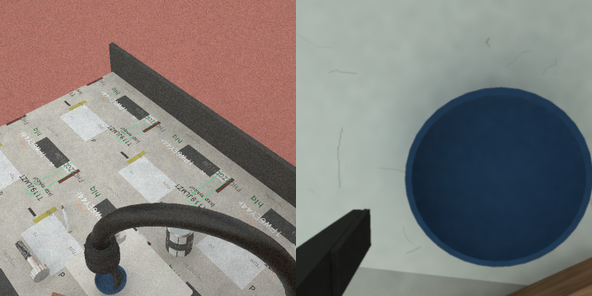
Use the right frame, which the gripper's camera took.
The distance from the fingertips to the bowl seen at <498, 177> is 1.8 inches.
